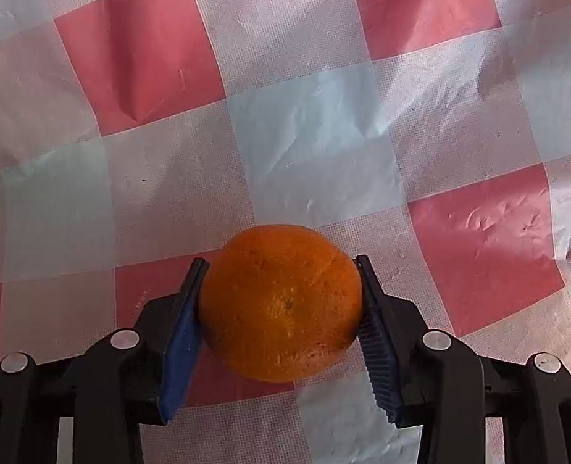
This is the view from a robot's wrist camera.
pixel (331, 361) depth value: 0.10 m.
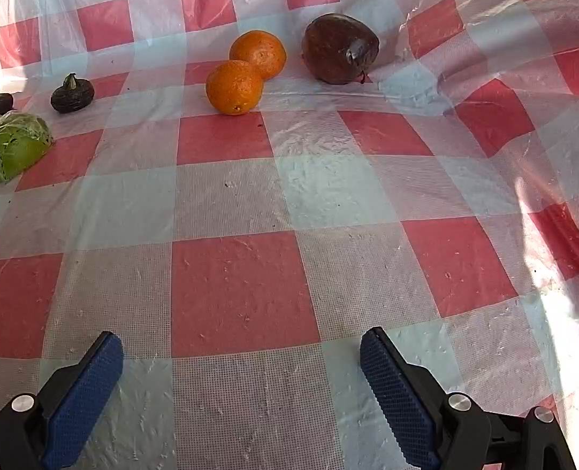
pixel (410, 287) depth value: 0.14 m.
